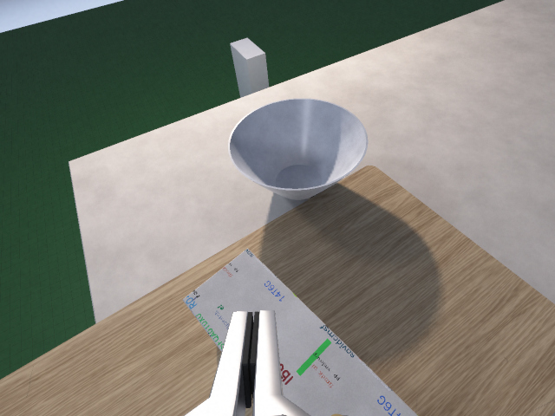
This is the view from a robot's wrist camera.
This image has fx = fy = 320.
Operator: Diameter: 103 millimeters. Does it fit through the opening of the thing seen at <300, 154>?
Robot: yes
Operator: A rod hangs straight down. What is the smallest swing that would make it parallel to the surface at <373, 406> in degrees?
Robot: 90°
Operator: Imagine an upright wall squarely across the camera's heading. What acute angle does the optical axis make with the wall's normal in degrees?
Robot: 52°
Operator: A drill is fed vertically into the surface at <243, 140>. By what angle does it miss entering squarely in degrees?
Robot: 58°
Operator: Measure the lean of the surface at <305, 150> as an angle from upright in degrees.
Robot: 35°
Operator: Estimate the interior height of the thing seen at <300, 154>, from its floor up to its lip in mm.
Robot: 81 millimeters
